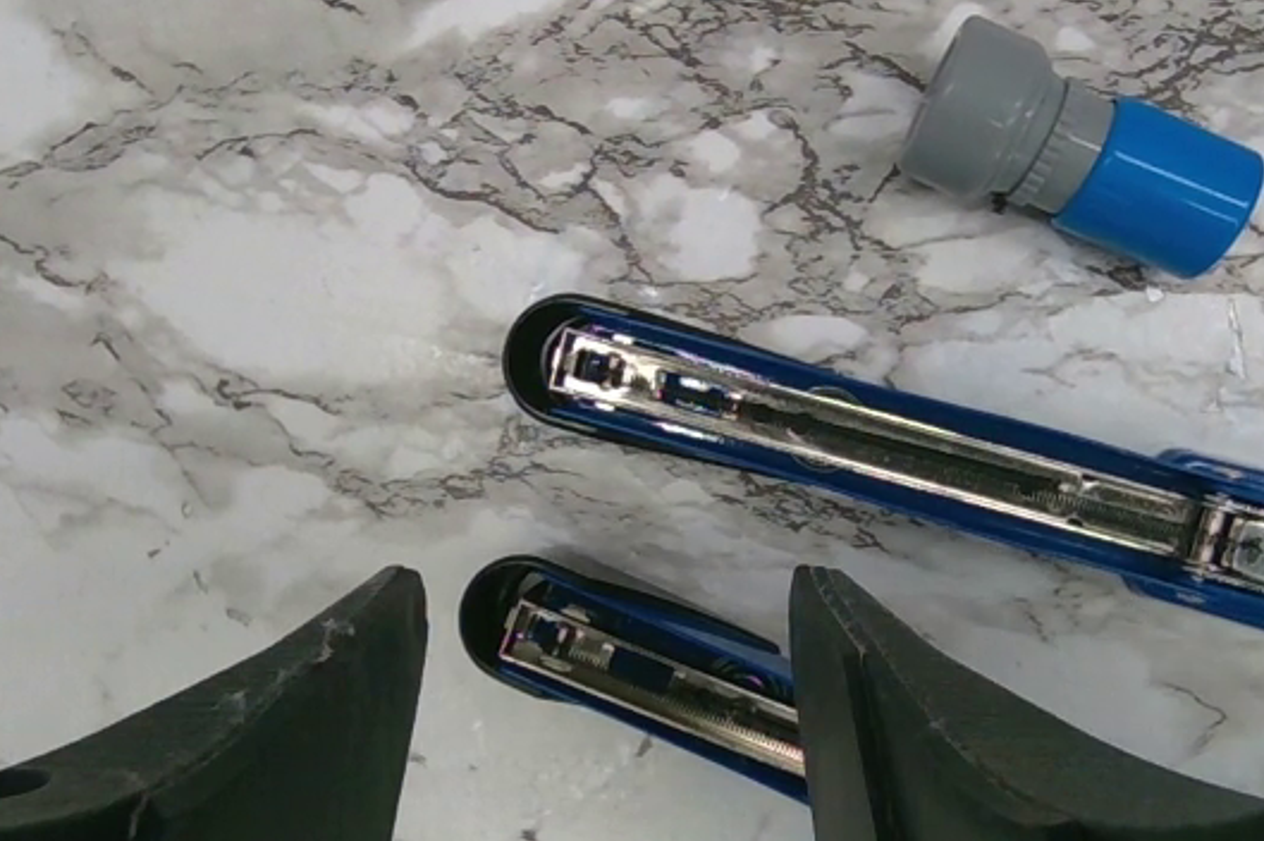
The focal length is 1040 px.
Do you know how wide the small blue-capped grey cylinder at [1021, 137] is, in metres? My estimate is 0.025 m.
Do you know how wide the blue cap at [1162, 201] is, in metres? My estimate is 0.031 m.
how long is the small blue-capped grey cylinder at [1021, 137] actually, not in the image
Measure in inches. 2.6 in.
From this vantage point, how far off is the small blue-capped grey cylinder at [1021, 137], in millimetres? About 194 mm.
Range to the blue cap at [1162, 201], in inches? Around 7.7 in.
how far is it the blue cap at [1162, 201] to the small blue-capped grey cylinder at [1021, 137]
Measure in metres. That's roughly 0.030 m.
